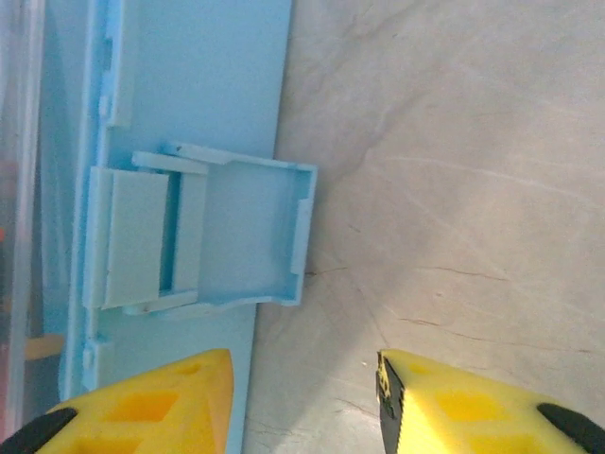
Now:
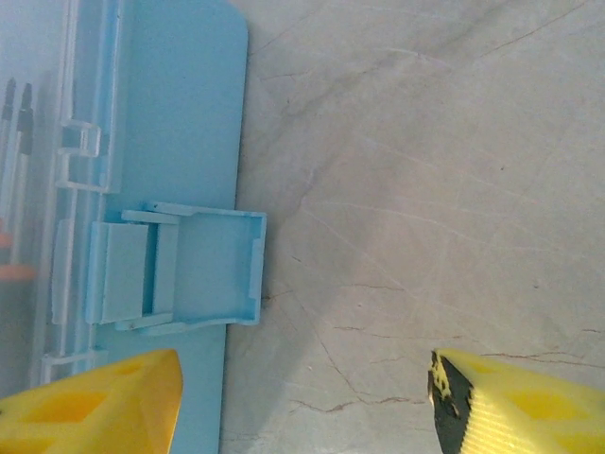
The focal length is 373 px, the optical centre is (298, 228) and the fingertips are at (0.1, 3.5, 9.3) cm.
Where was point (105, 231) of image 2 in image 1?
[108, 182]
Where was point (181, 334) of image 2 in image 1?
[206, 317]
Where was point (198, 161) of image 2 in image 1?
[234, 93]
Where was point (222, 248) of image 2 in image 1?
[262, 210]
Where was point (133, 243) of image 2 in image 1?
[148, 199]
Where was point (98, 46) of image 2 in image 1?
out of view
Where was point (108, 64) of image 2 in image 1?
out of view
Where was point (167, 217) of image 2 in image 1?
[193, 164]
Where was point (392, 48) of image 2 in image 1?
out of view
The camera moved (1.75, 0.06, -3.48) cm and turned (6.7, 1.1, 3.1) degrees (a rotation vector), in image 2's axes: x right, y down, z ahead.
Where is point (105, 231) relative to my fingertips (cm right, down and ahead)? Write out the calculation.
Match in image 1: (108, 182)
Lens distortion: small
Corrected for the turn = (108, 182) rotated by (-6.7, -1.1, -3.1) degrees = (99, 236)
Parallax in x = 99 - 105 = -6 px, too small to triangulate
Depth ≈ 11.5 cm
Right of the camera = (x - centre x) * depth / focal length = (105 - 298) * 11.5 / 373 = -6.0 cm
Down from the camera = (y - centre y) * depth / focal length = (231 - 228) * 11.5 / 373 = 0.1 cm
From the fingertips = (right, down, depth) - fingertips = (-6.0, 0.1, 11.5) - (0.1, 3.5, 9.3) = (-6.1, -3.4, 2.2) cm
Would closing now pinch that exact spot? no
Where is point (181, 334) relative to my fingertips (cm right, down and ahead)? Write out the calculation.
Match in image 1: (206, 317)
Lens distortion: small
Corrected for the turn = (206, 317) rotated by (-6.7, -1.1, -3.1) degrees = (201, 371)
Parallax in y = 371 - 334 = 37 px
Pixels from centre = 371 - 228 = 143 px
Depth = (focal length * move down - pixels from centre * move ahead) / parallax = (373 * 0.06 - 143 * (-3.48)) / 37 = (22.38 - (-497.64)) / 37 = 520.02 / 37 = 14.1 cm
Right of the camera = (x - centre x) * depth / focal length = (181 - 298) * 14.1 / 373 = -4.4 cm
Down from the camera = (y - centre y) * depth / focal length = (334 - 228) * 14.1 / 373 = 4.0 cm
From the fingertips = (right, down, depth) - fingertips = (-4.4, 4.0, 14.1) - (0.1, 3.5, 9.3) = (-4.5, 0.5, 4.8) cm
Would closing now pinch that exact spot? no
